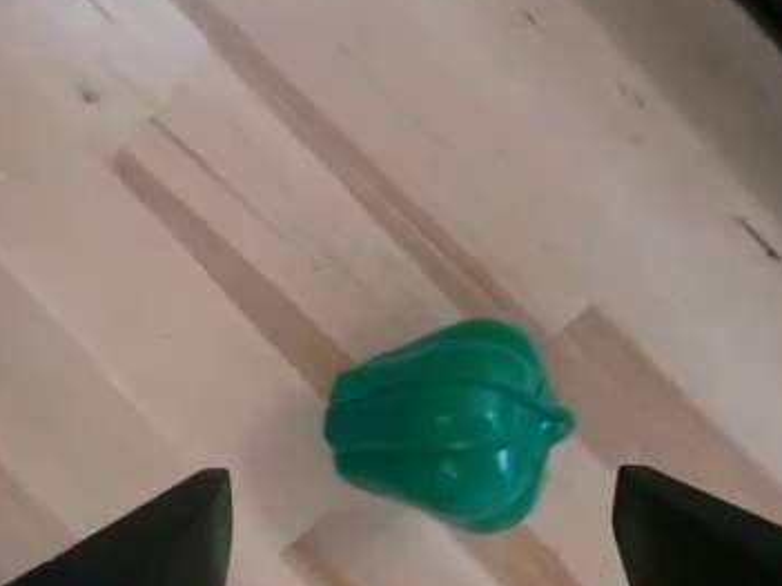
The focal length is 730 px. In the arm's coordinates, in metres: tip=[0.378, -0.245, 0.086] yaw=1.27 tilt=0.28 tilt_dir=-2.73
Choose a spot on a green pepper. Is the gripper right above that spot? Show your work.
Green pepper: at (446, 417)
Going straight down, the gripper lands at: (455, 430)
Error right in the picture ~ -0.002 m
Error up in the picture ~ 0.003 m
Picture right, in the arm's axes = (cos(yaw), sin(yaw)) = (cos(1.27), sin(1.27)) = (0.296, 0.955)
Picture up, in the arm's axes = (-sin(yaw), cos(yaw)) = (-0.955, 0.296)
Move = error right * picture right + error up * picture up = -0.002 * (0.296, 0.955) + 0.003 * (-0.955, 0.296) = (-0.003, -0.001) m
New position = tip + move = (0.378, -0.245) + (-0.003, -0.001) = (0.375, -0.246) m
Length of the move = sqrt((-0.003)**2 + (-0.001)**2) = 0.003 m
Lined up (within 0.02 m)? 0.003 < 0.02, so yes
